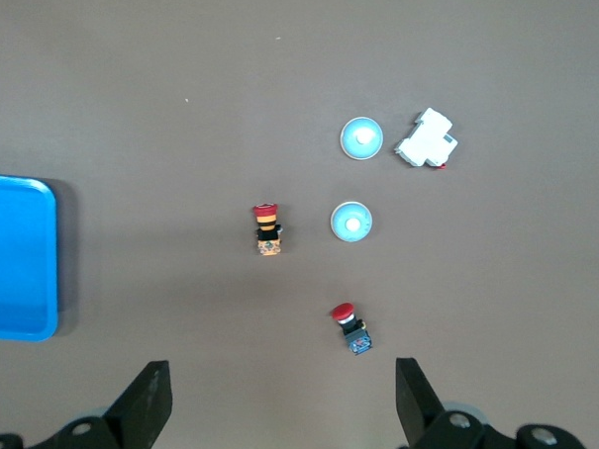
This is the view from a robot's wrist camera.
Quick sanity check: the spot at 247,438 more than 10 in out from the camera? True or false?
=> True.
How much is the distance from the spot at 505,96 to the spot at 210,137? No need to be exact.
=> Around 18 in.
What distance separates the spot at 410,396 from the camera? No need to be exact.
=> Around 5 in.
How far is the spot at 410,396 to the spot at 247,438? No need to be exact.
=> Around 25 in.
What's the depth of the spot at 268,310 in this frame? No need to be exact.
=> Around 25 in.
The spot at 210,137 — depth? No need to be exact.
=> Around 24 in.
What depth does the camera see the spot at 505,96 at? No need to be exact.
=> Around 23 in.
